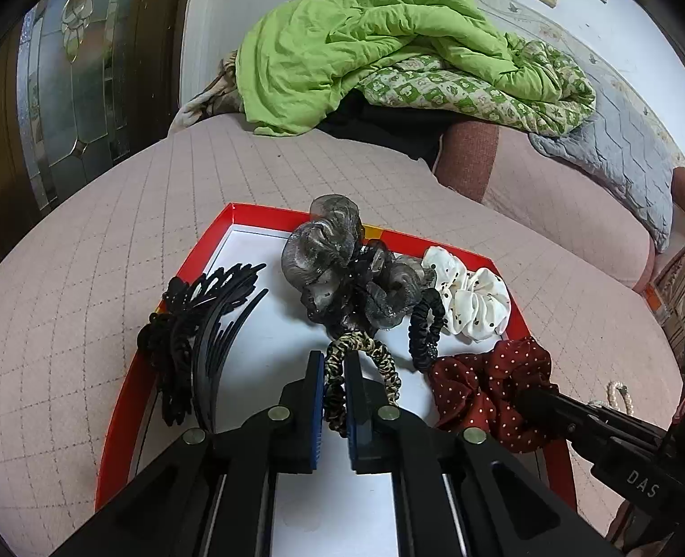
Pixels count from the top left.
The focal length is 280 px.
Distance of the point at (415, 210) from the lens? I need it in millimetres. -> That's 367 millimetres.
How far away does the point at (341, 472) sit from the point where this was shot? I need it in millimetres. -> 115 millimetres or so.
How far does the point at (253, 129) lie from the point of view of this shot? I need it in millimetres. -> It's about 455 millimetres away.
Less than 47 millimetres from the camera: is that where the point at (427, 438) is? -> No.
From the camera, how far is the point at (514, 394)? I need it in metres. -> Roughly 0.131 metres from the viewpoint.
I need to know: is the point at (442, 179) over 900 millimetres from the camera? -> No.
